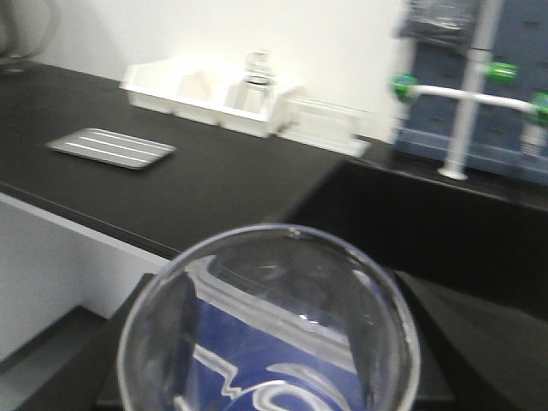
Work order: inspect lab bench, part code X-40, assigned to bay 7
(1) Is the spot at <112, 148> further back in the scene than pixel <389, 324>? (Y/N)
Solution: Y
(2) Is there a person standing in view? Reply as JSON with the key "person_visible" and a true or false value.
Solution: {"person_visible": false}
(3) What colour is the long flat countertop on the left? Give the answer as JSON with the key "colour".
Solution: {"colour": "black"}
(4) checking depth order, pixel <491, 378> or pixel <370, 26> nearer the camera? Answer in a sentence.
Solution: Out of pixel <491, 378> and pixel <370, 26>, closest to the camera is pixel <491, 378>.
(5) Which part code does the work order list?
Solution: X-40
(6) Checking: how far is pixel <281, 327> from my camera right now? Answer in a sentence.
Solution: Pixel <281, 327> appears at a camera distance of 0.118 m.
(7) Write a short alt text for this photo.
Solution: Rounded blue-and-white object close up before a dark counter
